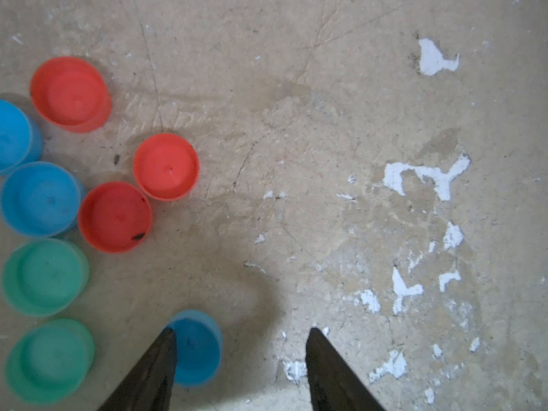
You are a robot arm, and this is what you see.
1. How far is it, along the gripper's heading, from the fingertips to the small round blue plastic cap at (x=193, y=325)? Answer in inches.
0.3 inches
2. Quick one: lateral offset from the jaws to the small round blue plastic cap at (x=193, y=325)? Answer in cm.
2.1 centimeters left
